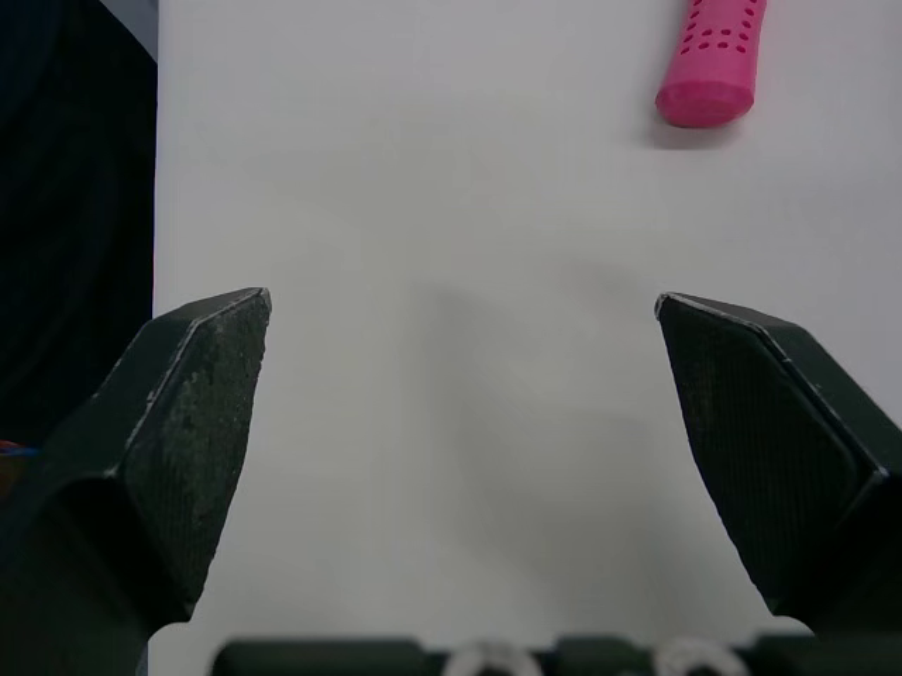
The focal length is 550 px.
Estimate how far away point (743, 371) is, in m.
0.072
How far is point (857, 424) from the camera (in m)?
0.058
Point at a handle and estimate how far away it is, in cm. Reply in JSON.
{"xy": [709, 80], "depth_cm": 14.1}
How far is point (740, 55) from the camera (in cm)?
14.1
